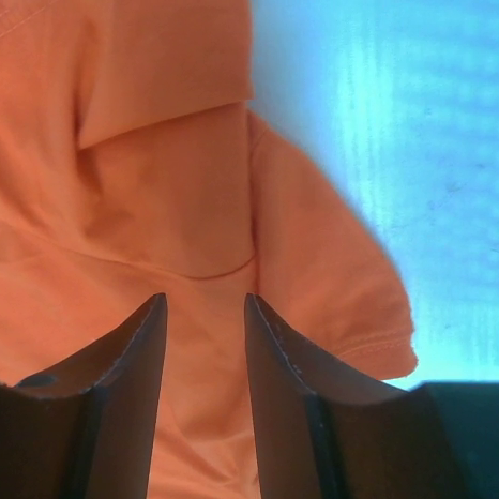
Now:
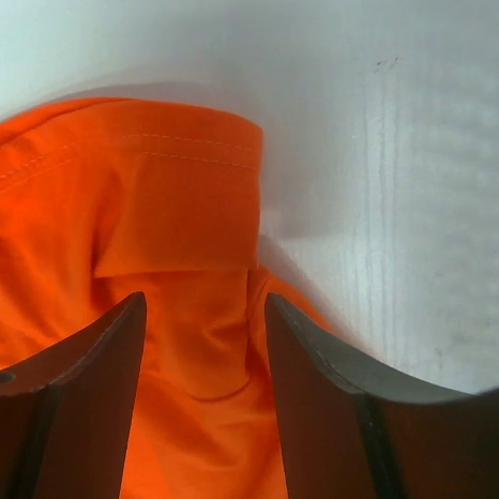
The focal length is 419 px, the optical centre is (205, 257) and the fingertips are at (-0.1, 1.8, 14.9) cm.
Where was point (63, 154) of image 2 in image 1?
[31, 4]
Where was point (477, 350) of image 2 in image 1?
[471, 200]
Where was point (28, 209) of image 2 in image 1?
out of view
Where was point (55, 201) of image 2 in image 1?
[28, 67]
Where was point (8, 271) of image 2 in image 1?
out of view
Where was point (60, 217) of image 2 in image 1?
[35, 86]
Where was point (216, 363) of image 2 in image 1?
[216, 234]
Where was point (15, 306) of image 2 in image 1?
out of view
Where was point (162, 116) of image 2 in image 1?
out of view
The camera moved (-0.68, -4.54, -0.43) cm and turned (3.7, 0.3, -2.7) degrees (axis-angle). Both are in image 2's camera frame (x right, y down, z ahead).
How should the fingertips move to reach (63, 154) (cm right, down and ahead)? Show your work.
In image 1: (31, 4)
Lens distortion: small
With the camera's turn undone = (31, 4) rotated by (-3.7, -0.3, 2.7) degrees = (46, 32)
Disparity in y = 32 - 154 = -122 px
Pixels from centre = 32 - 257 = -225 px
Depth = (focal length * move down - pixels from centre * move ahead) / disparity = (419 * (-4.54) - (-225) * (-0.43)) / (-122) = (-1902.26 - 96.75) / (-122) = -1999.01 / (-122) = 16.4 cm
Right of the camera = (x - centre x) * depth / focal length = (63 - 205) * 16.4 / 419 = -5.6 cm
Down from the camera = (y - centre y) * depth / focal length = (154 - 257) * 16.4 / 419 = -4.0 cm
Offset = (right, down, depth) - fingertips = (-5.6, -4.0, 16.4) - (-0.1, 1.8, 14.9) = (-5.5, -5.8, 1.5) cm
Would closing now pinch that exact spot? no
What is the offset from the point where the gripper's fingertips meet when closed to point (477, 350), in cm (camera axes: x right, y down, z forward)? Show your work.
In image 1: (471, 200)
Lens distortion: small
With the camera's turn undone = (471, 200) rotated by (-3.7, -0.3, 2.7) degrees = (468, 240)
Disparity in y = 240 - 350 = -110 px
Pixels from centre = 240 - 257 = -17 px
Depth = (focal length * move down - pixels from centre * move ahead) / disparity = (419 * (-4.54) - (-17) * (-0.43)) / (-110) = (-1902.26 - 7.31) / (-110) = -1909.57 / (-110) = 17.4 cm
Right of the camera = (x - centre x) * depth / focal length = (477 - 205) * 17.4 / 419 = 11.3 cm
Down from the camera = (y - centre y) * depth / focal length = (350 - 257) * 17.4 / 419 = 3.9 cm
Offset = (right, down, depth) - fingertips = (11.3, 3.9, 17.4) - (-0.1, 1.8, 14.9) = (11.4, 2.1, 2.5) cm
Would closing now pinch that exact spot? no
